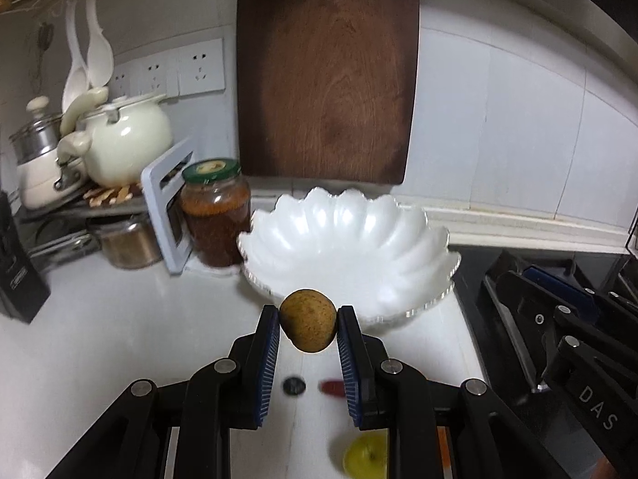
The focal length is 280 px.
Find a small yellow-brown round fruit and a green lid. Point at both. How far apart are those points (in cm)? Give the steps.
Small yellow-brown round fruit: pixel (306, 311), depth ≈ 11.3 cm
Green lid: pixel (202, 173), depth ≈ 34.3 cm
Gap across the image ≈ 18.1 cm
Depth gap = 34.3 − 11.3 = 23.0 cm
Total distance = √(gap across the image² + depth gap²) = √(18.1² + 23.0²) = 29.3 cm
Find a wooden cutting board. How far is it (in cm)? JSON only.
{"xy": [327, 34], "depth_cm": 32.1}
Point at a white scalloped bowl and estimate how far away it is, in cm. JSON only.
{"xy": [375, 255], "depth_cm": 42.9}
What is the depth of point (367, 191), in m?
0.483
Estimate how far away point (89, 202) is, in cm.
32.6
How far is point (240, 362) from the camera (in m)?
0.078
